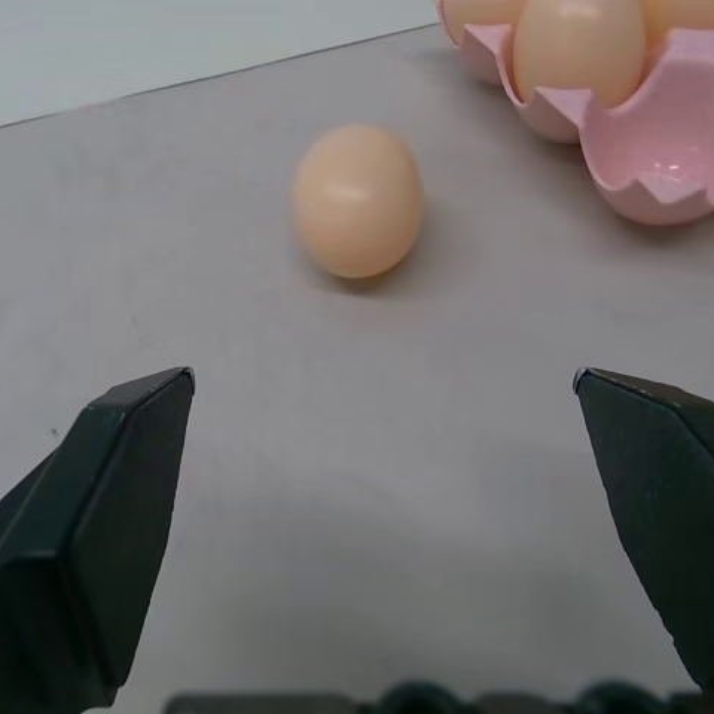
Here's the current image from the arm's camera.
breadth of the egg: 3.6cm
